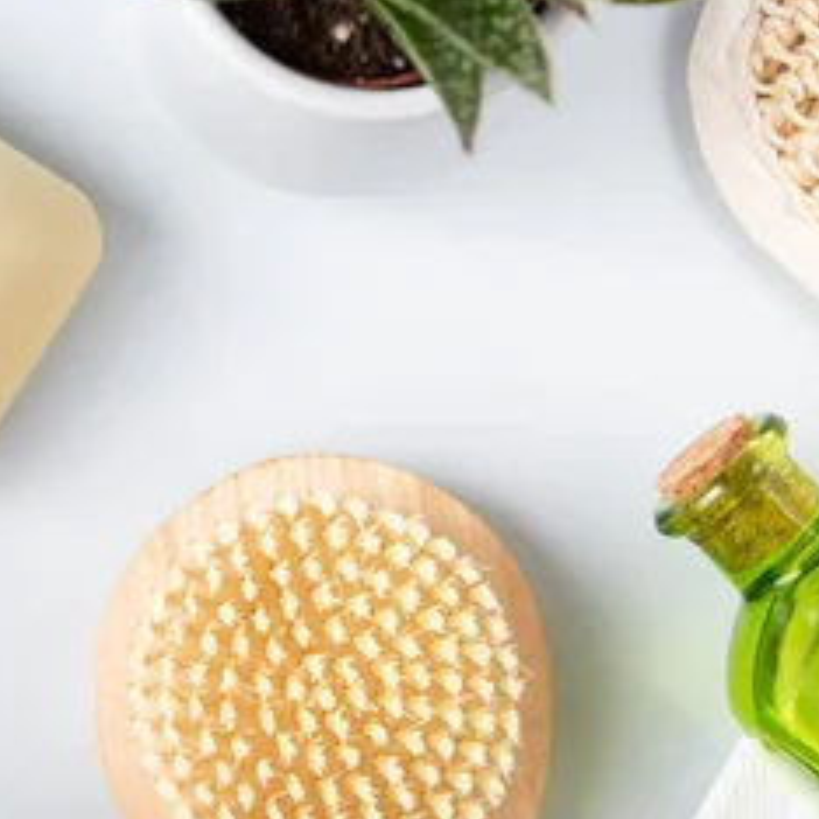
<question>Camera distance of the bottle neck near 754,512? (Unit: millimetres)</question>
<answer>about 442 millimetres</answer>
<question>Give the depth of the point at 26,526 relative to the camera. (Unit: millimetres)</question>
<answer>about 501 millimetres</answer>
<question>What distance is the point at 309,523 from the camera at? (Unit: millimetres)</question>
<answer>about 477 millimetres</answer>
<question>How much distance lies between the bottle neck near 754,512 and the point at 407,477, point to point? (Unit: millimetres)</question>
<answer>about 70 millimetres</answer>
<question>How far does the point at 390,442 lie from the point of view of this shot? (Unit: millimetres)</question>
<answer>about 503 millimetres</answer>
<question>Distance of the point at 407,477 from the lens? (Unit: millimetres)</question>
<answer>about 493 millimetres</answer>
